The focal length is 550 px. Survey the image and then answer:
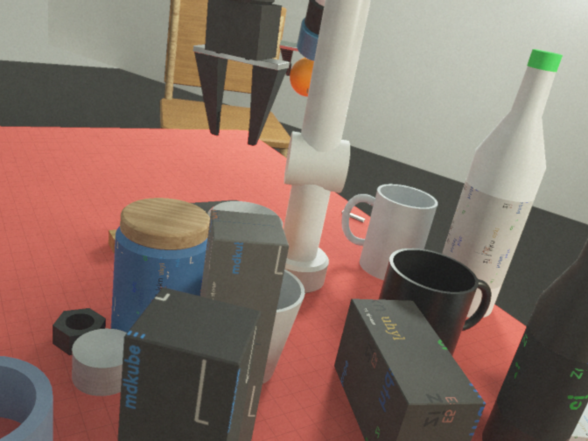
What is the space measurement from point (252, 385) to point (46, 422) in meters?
0.134

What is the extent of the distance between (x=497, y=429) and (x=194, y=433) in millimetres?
309

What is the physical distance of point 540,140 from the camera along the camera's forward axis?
0.584 metres

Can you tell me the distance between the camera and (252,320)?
244 millimetres

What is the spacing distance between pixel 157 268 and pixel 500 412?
0.299 m

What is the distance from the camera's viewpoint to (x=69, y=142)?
3.131 ft

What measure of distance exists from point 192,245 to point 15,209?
36.6cm

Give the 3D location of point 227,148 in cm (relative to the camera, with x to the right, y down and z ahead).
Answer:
(-12.9, -14.0, 107.9)

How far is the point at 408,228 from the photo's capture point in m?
0.669

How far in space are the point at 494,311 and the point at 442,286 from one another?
134 millimetres

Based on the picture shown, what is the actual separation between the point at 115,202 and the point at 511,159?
512 mm

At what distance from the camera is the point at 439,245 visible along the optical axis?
2455 mm

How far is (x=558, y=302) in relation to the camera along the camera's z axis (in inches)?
15.72

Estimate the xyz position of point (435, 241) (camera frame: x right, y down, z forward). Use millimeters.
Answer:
(634, 92, 2491)

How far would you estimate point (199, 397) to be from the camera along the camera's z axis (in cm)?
22.5

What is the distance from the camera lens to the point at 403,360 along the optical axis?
425 mm

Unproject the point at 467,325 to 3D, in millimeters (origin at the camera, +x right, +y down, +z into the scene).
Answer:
(183, 111, 585)

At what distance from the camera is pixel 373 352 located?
442 mm
